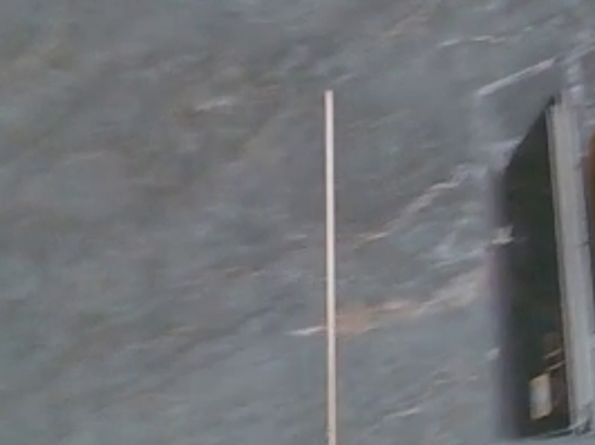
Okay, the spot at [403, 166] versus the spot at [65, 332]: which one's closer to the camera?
the spot at [403, 166]
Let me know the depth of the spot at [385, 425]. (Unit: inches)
11.8 inches
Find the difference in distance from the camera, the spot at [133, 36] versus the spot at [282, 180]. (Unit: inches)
3.6 inches
